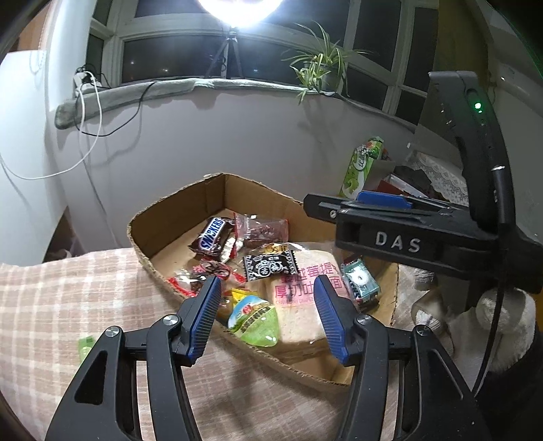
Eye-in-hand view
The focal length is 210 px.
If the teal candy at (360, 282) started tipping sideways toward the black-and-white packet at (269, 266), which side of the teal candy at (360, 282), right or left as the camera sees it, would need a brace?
Left
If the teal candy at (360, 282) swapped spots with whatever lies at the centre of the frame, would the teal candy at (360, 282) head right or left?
Left
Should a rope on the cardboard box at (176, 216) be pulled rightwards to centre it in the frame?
Yes
